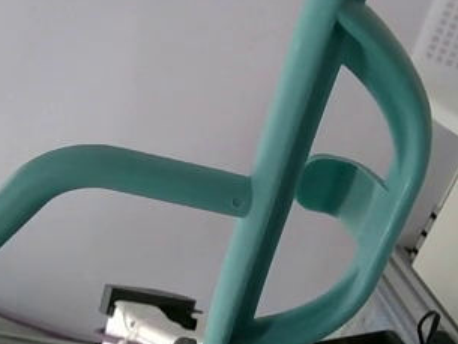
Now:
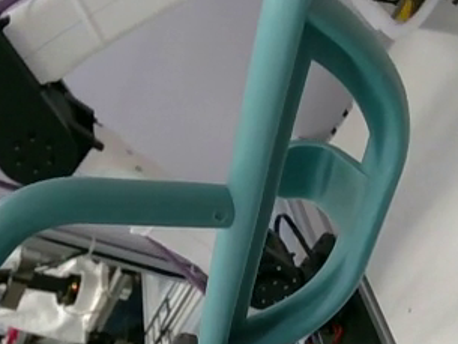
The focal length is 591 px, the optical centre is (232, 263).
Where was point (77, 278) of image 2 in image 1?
out of view
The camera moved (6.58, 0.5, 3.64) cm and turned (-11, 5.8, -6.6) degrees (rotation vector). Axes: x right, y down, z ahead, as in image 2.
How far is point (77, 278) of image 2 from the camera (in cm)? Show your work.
In image 1: out of view, so can't triangulate
Depth by eye: about 156.2 cm
